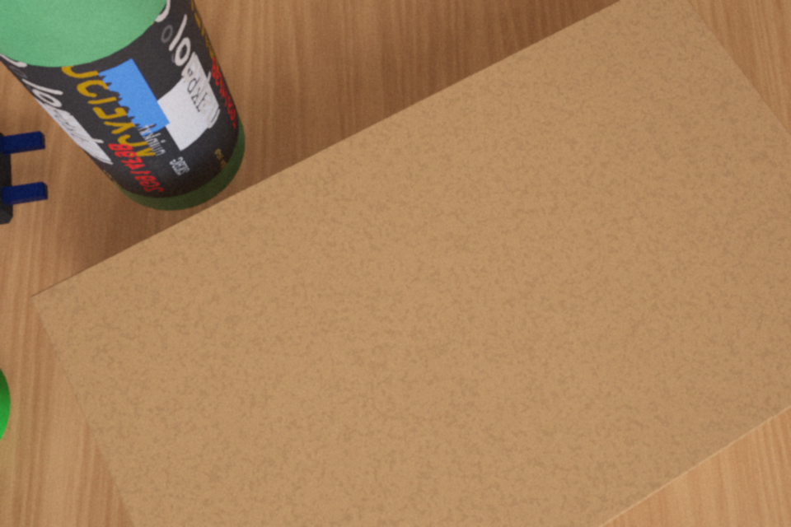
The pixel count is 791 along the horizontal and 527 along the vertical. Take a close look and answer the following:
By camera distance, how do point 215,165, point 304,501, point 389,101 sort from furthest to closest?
point 389,101 → point 215,165 → point 304,501

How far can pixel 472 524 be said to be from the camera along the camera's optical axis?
0.731ft

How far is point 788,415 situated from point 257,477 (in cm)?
20.3

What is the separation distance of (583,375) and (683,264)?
0.052 m

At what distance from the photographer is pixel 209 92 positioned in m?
0.248

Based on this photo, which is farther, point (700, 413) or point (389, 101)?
point (389, 101)

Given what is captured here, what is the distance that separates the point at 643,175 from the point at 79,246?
21.8 cm

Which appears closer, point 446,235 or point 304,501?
point 304,501

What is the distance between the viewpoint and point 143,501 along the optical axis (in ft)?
0.729

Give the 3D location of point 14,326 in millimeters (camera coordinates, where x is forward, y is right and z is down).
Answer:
(286, -148, 25)

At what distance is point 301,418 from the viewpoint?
0.230 m

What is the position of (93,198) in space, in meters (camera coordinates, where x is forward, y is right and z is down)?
(0.301, -0.124, -0.027)

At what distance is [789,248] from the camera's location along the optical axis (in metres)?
0.249

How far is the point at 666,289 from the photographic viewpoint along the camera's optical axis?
0.244m

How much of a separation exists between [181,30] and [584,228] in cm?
14.2

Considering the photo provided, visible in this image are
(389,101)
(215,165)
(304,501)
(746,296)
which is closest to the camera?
(304,501)

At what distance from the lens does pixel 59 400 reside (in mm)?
279

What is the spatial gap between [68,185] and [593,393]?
221 mm

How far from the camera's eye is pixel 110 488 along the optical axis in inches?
10.66

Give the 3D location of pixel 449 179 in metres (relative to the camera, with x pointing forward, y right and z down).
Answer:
(0.253, 0.019, -0.029)

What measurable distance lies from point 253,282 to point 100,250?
9.0cm

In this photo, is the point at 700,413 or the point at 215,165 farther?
the point at 215,165

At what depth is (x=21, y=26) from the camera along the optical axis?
175 millimetres
